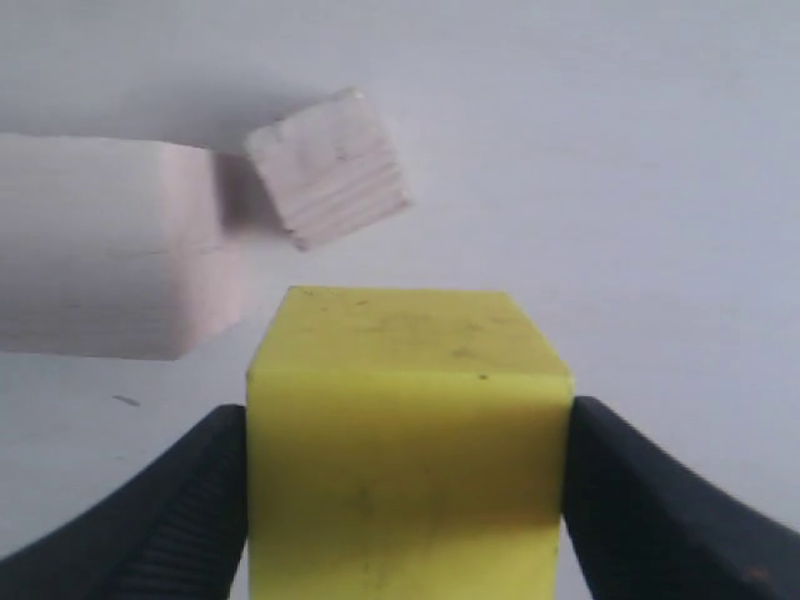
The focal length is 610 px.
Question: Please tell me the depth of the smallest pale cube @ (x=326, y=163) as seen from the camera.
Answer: around 0.236 meters

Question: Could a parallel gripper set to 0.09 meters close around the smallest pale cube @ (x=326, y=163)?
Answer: yes

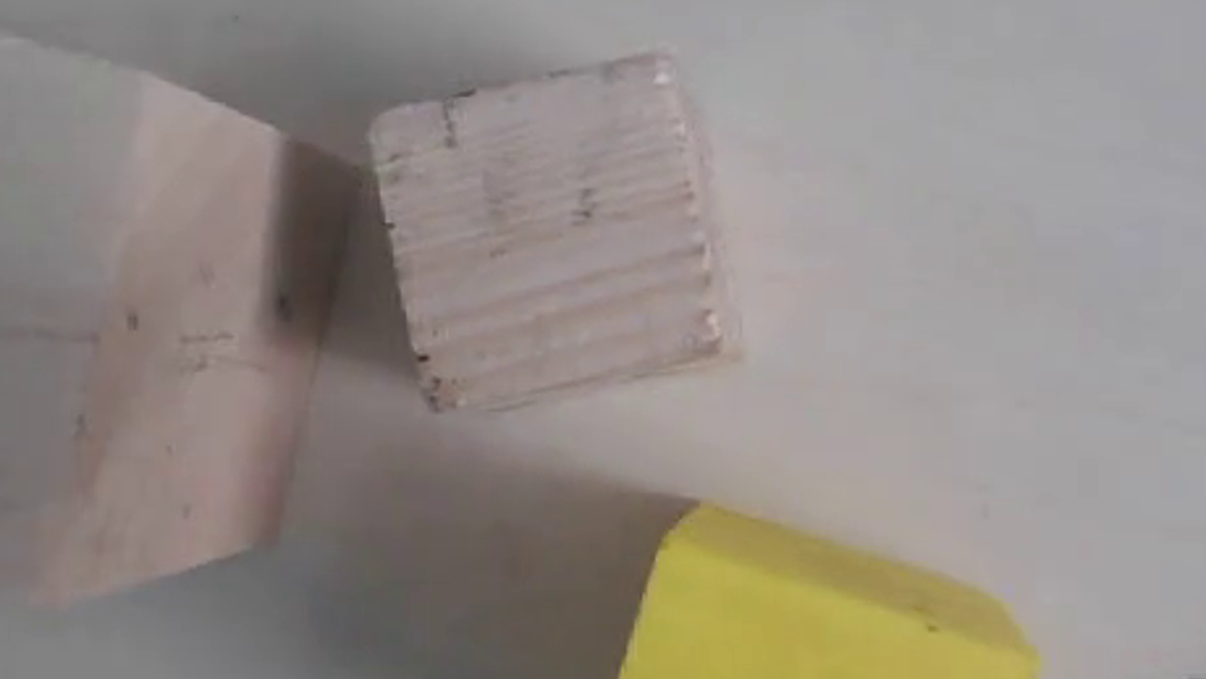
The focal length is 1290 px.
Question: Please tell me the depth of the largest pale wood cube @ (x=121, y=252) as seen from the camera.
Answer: around 0.183 meters

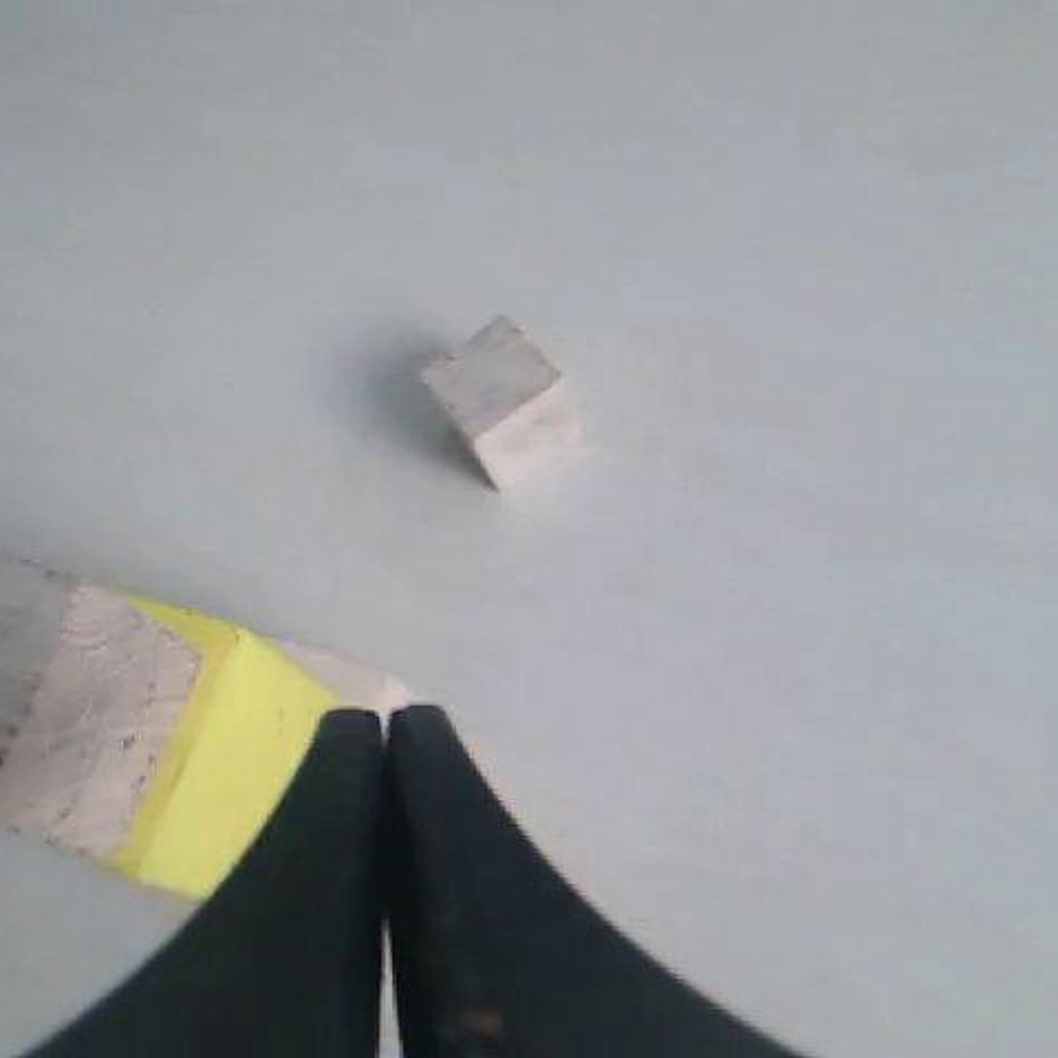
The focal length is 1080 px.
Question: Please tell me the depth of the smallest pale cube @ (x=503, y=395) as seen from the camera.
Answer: around 0.375 meters

